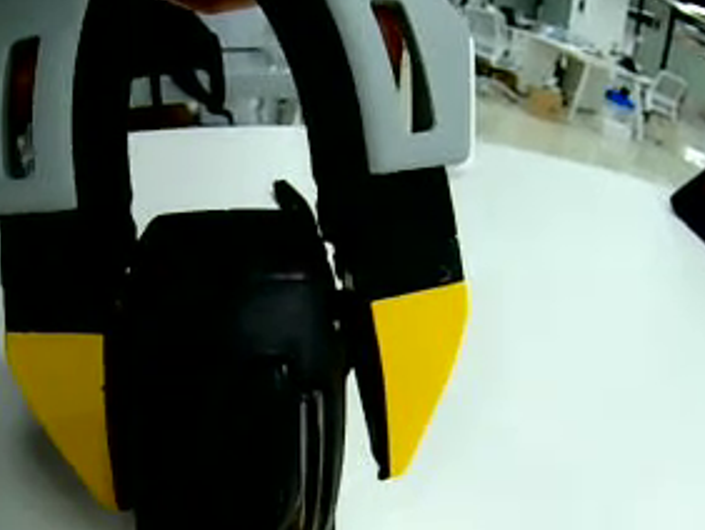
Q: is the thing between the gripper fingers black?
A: Yes, the object between the fingers is black.
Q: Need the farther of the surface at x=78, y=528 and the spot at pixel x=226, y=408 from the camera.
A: surface at x=78, y=528
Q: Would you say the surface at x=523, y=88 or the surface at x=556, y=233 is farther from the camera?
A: surface at x=523, y=88
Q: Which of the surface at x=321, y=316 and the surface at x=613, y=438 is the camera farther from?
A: surface at x=613, y=438
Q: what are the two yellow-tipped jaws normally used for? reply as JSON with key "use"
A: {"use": "gripping and holding objects"}
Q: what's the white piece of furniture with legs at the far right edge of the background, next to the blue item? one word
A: Chair
